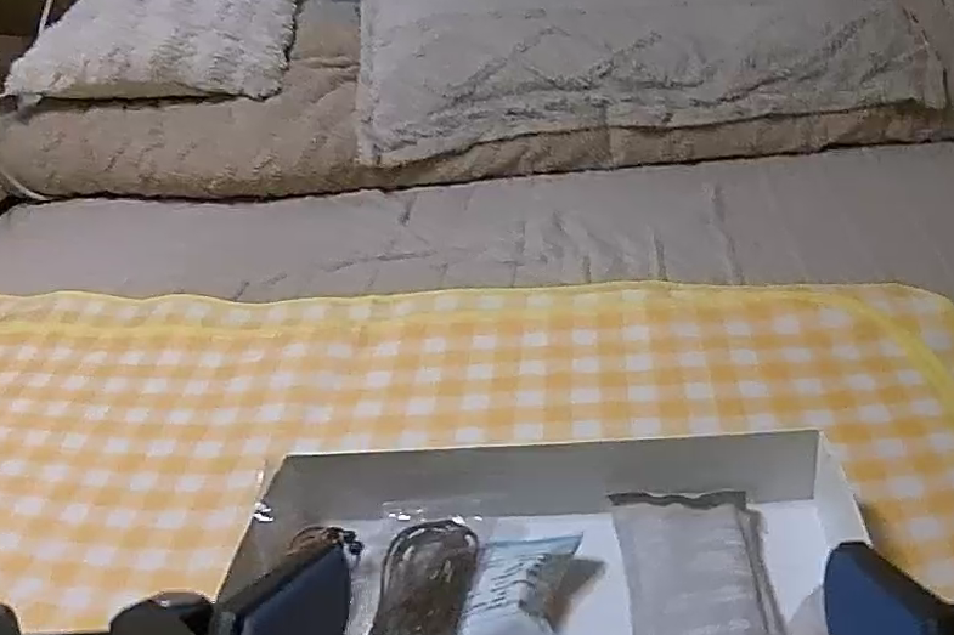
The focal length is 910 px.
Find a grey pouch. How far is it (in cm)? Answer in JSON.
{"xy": [706, 619], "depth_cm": 41.1}
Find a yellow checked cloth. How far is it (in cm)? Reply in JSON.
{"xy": [119, 432], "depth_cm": 61.5}
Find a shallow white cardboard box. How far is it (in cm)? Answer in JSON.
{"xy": [558, 487], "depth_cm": 51.3}
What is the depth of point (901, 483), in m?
0.527
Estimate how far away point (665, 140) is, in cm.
101.4
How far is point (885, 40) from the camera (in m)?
1.015
